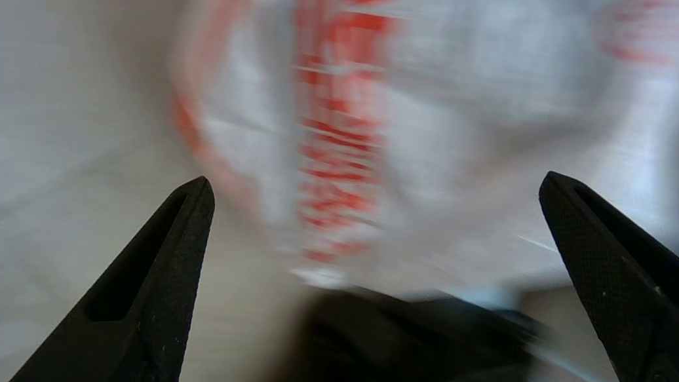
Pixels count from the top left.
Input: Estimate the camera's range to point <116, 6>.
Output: 0.269 m
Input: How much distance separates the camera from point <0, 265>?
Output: 0.277 m
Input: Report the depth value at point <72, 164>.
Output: 0.285 m
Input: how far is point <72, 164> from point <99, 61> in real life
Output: 0.070 m
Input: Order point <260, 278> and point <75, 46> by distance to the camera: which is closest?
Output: point <75, 46>
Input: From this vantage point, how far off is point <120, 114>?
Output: 0.294 m
